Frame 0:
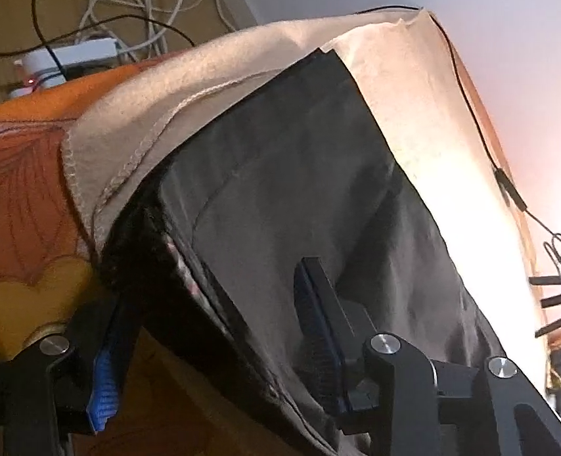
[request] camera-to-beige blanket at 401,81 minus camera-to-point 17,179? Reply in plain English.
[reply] In this image, the beige blanket at 401,81 is behind point 17,179 by roughly 202 mm.
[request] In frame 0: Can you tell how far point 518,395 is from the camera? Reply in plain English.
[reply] The distance from the camera to point 518,395 comes out to 67 mm.
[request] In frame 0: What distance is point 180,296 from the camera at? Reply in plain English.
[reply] The distance from the camera to point 180,296 is 107 mm.
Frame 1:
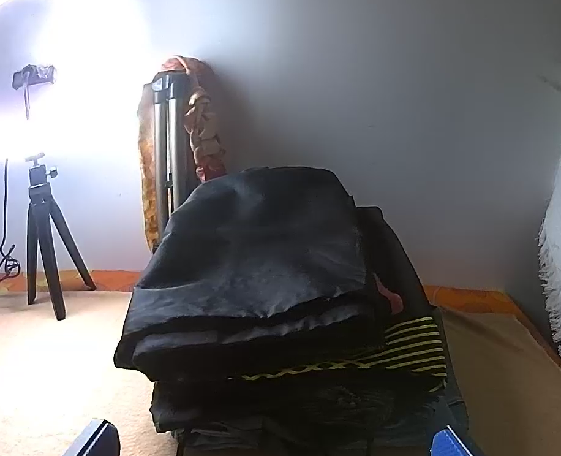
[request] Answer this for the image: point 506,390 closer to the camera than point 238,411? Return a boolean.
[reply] False
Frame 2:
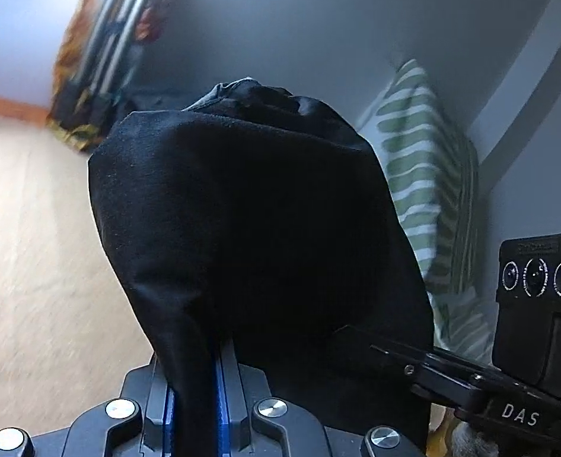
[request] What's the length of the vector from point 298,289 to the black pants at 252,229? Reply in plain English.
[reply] In the real scene, point 298,289 and the black pants at 252,229 are separated by 34 mm, point to point.
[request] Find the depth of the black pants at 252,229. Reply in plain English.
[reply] The distance from the camera to the black pants at 252,229 is 133 mm.
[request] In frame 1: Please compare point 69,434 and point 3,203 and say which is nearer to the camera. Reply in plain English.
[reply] Looking at point 69,434 and point 3,203, the camera sits closer to point 69,434.
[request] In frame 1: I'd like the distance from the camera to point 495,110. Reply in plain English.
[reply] Point 495,110 is at a depth of 492 mm.
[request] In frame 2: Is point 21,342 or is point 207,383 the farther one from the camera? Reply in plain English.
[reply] In terms of distance to the camera, between point 21,342 and point 207,383 the larger belongs to point 21,342.
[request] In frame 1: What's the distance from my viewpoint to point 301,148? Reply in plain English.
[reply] The distance between the lens and point 301,148 is 530 mm.
